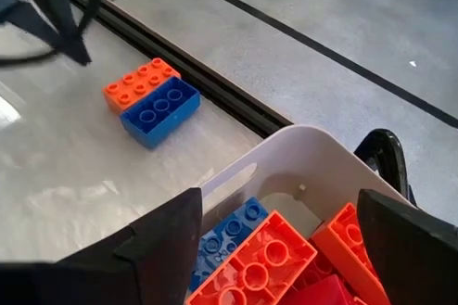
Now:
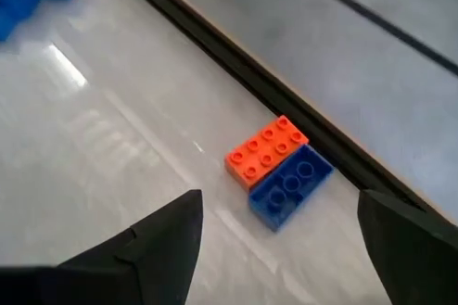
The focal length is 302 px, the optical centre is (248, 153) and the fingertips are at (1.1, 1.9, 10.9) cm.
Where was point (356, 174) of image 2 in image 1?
[228, 103]
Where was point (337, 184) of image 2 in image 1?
[210, 112]
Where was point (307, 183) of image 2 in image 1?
[175, 104]
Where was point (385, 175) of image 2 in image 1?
[250, 100]
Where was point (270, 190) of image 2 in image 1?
[141, 111]
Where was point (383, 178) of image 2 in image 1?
[249, 103]
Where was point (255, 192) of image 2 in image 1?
[127, 112]
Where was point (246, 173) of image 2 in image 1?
[120, 100]
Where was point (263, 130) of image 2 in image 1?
[139, 68]
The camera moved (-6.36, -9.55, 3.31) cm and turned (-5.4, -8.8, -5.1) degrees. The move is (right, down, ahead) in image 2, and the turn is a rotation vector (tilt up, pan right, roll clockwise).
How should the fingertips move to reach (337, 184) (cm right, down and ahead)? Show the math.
Match in image 1: (210, 112)
Lens distortion: small
Without the rotation = (210, 112) rotated by (5.4, 8.8, 5.1) degrees = (261, 82)
Shift in y = 82 - 184 = -102 px
Pixels from centre = 82 - 153 = -71 px
Depth = (focal length * move down - pixels from centre * move ahead) / shift = (302 * (-9.55) - (-71) * 3.31) / (-102) = (-2884.1 - (-235.01)) / (-102) = -2649.09 / (-102) = 26.0 cm
Right of the camera = (x - centre x) * depth / focal length = (337 - 248) * 26.0 / 302 = 7.7 cm
Down from the camera = (y - centre y) * depth / focal length = (184 - 153) * 26.0 / 302 = 2.7 cm
Offset = (right, down, depth) - fingertips = (7.7, 2.7, 26.0) - (1.1, 1.9, 10.9) = (6.6, 0.8, 15.1) cm
Is that point where the fingertips would close? no
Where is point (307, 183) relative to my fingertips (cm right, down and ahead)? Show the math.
Match in image 1: (175, 104)
Lens distortion: small
Without the rotation = (175, 104) rotated by (5.4, 8.8, 5.1) degrees = (228, 71)
Shift in y = 71 - 183 = -112 px
Pixels from centre = 71 - 153 = -82 px
Depth = (focal length * move down - pixels from centre * move ahead) / shift = (302 * (-9.55) - (-82) * 3.31) / (-112) = (-2884.1 - (-271.42)) / (-112) = -2612.68 / (-112) = 23.3 cm
Right of the camera = (x - centre x) * depth / focal length = (307 - 248) * 23.3 / 302 = 4.6 cm
Down from the camera = (y - centre y) * depth / focal length = (183 - 153) * 23.3 / 302 = 2.3 cm
Offset = (right, down, depth) - fingertips = (4.6, 2.3, 23.3) - (1.1, 1.9, 10.9) = (3.5, 0.4, 12.4) cm
Is that point where the fingertips would close? no
